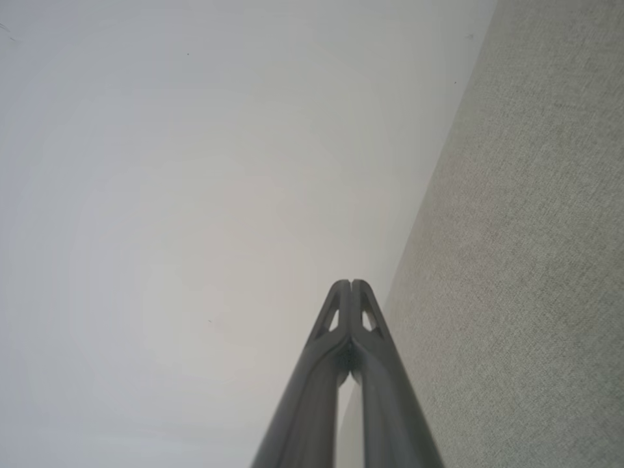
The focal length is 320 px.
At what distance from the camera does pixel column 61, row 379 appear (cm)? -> About 73.1 cm.
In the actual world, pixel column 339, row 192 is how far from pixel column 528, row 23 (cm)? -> About 34.7 cm.
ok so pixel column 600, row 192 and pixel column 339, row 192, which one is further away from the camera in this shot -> Pixel column 339, row 192.
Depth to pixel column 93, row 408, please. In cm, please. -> About 77.2 cm.
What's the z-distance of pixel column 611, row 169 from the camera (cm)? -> About 13.4 cm.
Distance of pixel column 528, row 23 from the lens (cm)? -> About 22.7 cm.
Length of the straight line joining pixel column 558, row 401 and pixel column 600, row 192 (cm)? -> About 10.8 cm.
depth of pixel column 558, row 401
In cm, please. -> About 14.7 cm.
